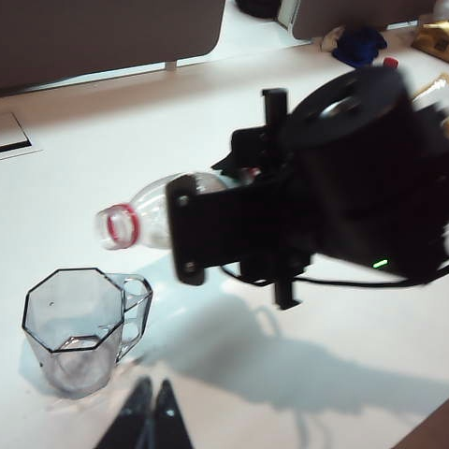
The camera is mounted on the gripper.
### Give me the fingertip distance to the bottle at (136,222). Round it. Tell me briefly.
Around 21 centimeters to the bottle at (136,222).

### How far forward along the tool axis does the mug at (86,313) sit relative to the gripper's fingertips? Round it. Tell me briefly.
Looks like 26 centimeters.

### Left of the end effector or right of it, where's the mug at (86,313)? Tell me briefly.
That's left.

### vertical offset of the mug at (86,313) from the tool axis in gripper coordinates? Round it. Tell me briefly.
Move 20 centimeters down.

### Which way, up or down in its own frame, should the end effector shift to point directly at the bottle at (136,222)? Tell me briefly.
Move down.

